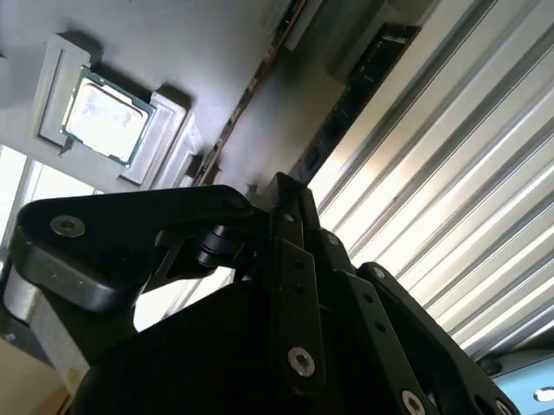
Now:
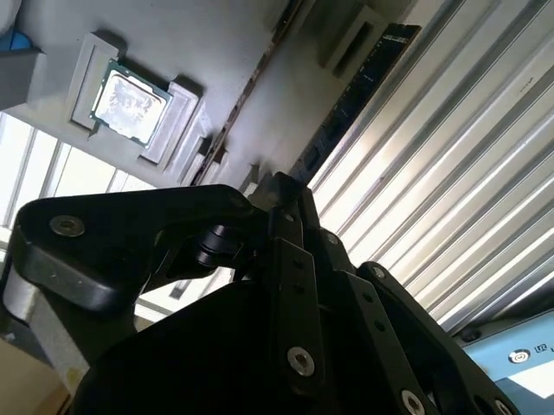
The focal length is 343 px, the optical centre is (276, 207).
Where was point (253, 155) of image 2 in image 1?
[250, 172]
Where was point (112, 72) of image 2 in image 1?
[84, 80]
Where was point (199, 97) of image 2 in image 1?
[187, 110]
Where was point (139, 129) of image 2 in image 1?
[118, 146]
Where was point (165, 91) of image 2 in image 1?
[147, 103]
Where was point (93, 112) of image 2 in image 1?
[64, 127]
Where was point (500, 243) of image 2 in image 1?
[526, 269]
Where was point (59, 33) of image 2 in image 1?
[20, 34]
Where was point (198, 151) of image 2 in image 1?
[187, 172]
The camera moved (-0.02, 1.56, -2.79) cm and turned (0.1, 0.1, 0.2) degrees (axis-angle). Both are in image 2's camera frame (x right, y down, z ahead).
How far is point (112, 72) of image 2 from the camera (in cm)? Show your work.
In image 1: (84, 80)
Lens distortion: small
Without the rotation = (84, 80) rotated by (-0.1, -0.1, -0.2) degrees = (83, 81)
Parallax in x = 83 - 112 = -29 px
Pixels from centre = 83 - 276 = -193 px
Depth = (focal length * move right - pixels from centre * move ahead) / parallax = (343 * (-0.02) - (-193) * (-2.79)) / (-29) = (-6.86 - 538.47) / (-29) = -545.33 / (-29) = 18.8 cm
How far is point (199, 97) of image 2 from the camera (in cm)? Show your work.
In image 1: (187, 110)
Lens distortion: small
Without the rotation = (187, 110) rotated by (-0.1, -0.1, -0.2) degrees = (186, 111)
Parallax in y = 111 - 97 = 14 px
Pixels from centre = 111 - 207 = -96 px
Depth = (focal length * move down - pixels from centre * move ahead) / parallax = (343 * 1.56 - (-96) * (-2.79)) / 14 = (535.08 - 267.84) / 14 = 267.24 / 14 = 19.1 cm
